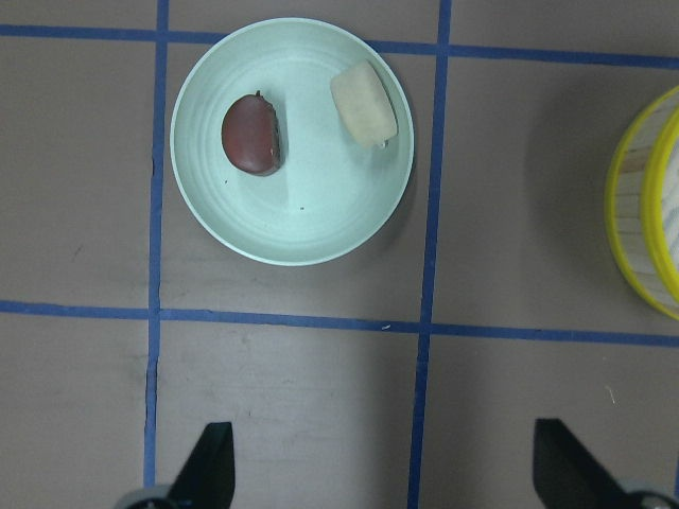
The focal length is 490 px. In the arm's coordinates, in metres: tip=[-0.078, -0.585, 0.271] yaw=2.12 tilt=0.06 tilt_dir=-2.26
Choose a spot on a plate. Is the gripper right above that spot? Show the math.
Plate: pixel (305, 214)
Spot straight below the gripper: (362, 305)
Offset right in the picture ≈ -0.050 m
Offset up in the picture ≈ 0.081 m
Picture right, in the arm's axes = (cos(yaw), sin(yaw)) = (cos(2.12), sin(2.12)) = (-0.522, 0.853)
Picture up, in the arm's axes = (-sin(yaw), cos(yaw)) = (-0.853, -0.522)
Move = offset right × picture right + offset up × picture up = -0.050 × (-0.522, 0.853) + 0.081 × (-0.853, -0.522) = (-0.043, -0.085) m
New position = tip + move = (-0.078, -0.585) + (-0.043, -0.085) = (-0.121, -0.670) m
Distance to move = √((-0.043)² + (-0.085)²) = 0.095 m
Lined up (within 0.02 m)? 0.095 ≥ 0.02, so no
